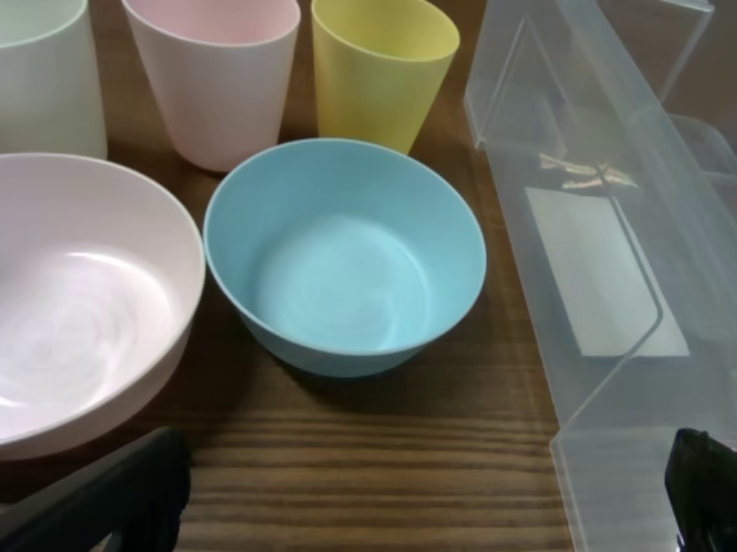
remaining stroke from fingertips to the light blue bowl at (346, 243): 18 cm.
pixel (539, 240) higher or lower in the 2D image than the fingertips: Higher.
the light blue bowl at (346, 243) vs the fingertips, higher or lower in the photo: Higher.
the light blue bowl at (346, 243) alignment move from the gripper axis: 4 cm left, 3 cm down.
